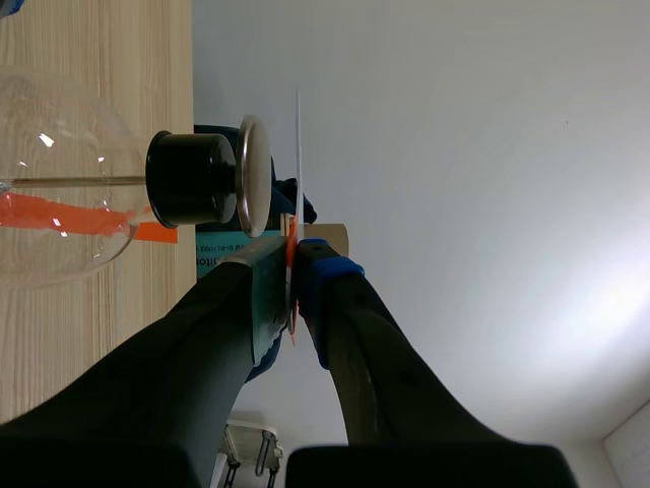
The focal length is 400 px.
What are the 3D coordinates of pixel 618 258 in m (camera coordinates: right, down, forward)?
(0.885, 0.052, 1.210)

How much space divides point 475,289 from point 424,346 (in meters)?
0.374

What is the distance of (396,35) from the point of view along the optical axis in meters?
0.813

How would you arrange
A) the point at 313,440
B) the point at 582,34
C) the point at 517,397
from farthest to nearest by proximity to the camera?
the point at 313,440 → the point at 517,397 → the point at 582,34

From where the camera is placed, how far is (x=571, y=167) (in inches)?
39.51

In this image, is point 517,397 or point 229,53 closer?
point 229,53

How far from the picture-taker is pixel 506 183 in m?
1.043

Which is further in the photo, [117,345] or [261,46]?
[261,46]

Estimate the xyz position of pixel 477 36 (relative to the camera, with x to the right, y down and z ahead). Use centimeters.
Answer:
(30.2, -42.4, 80.9)

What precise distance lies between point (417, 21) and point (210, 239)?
23.69 inches

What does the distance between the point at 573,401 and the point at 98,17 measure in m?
2.225

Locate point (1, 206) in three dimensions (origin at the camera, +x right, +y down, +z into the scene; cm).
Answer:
(-17.5, -1.9, 20.7)

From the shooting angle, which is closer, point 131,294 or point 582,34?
point 131,294

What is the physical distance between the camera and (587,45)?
81.3 centimetres

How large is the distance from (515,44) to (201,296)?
3.084 feet

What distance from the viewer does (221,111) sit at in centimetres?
92.7

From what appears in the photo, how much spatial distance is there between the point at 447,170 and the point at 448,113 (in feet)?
0.511

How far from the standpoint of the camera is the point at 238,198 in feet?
0.464

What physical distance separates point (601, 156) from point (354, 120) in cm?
62.5

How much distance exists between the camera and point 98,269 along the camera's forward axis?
0.965 ft

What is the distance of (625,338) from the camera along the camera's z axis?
1486 mm

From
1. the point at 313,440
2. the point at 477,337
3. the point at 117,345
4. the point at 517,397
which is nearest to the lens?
the point at 117,345

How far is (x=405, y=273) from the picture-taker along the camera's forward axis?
1288mm
